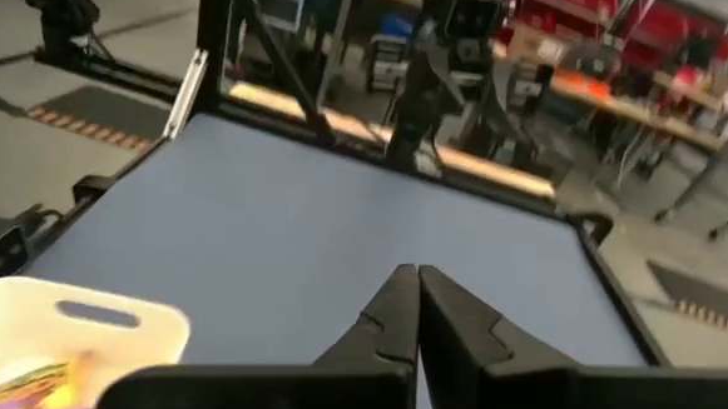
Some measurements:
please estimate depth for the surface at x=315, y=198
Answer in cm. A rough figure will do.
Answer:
61
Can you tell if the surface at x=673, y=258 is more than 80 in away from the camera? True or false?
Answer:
True
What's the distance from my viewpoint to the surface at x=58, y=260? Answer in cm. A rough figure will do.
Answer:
40
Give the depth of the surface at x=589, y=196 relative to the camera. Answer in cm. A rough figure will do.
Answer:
328
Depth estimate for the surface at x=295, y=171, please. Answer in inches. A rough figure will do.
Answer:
26
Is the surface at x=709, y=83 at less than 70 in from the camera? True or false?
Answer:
False
